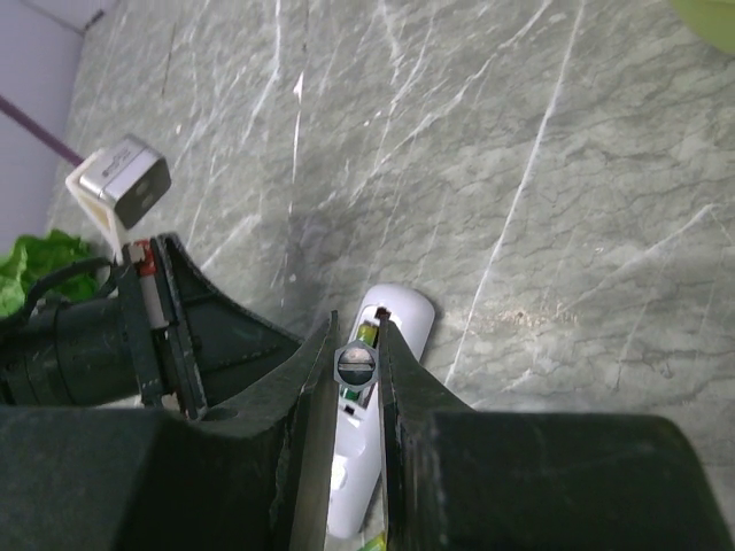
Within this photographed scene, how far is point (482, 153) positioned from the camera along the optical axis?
259 millimetres

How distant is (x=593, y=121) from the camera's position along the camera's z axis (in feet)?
0.742

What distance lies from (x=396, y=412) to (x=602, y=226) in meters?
0.179

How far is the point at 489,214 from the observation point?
24.8cm

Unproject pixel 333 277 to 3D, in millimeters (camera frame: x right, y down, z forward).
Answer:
(-29, 3, 305)

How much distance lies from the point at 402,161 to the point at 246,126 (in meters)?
0.181

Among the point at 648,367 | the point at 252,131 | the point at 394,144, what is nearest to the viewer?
the point at 648,367

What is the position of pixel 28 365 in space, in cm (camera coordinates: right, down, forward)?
(-16.3, 4.3, 21.0)

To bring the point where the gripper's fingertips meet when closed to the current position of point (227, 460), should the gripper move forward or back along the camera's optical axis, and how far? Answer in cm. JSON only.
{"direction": "back", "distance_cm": 10.2}

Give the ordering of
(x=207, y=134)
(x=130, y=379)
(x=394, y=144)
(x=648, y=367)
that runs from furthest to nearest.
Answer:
(x=207, y=134) > (x=394, y=144) > (x=130, y=379) > (x=648, y=367)

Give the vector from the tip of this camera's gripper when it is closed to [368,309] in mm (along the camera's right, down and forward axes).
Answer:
(1, 2, 110)

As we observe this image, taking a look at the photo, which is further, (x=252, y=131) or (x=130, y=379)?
(x=252, y=131)

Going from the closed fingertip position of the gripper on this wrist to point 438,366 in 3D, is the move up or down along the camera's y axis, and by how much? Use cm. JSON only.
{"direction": "down", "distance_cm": 3.3}

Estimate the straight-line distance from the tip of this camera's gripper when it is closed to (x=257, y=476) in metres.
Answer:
0.097

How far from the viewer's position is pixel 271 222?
1.158 ft

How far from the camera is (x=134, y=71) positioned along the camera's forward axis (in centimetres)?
56.7

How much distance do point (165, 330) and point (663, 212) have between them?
24.6 centimetres

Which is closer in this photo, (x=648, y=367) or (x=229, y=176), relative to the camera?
(x=648, y=367)

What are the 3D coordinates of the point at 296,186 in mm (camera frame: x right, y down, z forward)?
(-60, -66, 345)

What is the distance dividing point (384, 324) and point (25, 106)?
0.795m

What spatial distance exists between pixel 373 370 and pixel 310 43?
0.335 metres

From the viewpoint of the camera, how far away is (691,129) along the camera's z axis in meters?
0.200

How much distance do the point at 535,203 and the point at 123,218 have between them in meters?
0.223

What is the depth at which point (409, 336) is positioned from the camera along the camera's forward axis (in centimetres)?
24.3

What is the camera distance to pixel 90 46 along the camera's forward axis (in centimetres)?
68.8

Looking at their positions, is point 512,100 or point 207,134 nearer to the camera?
point 512,100

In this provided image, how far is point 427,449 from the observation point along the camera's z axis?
0.115 feet
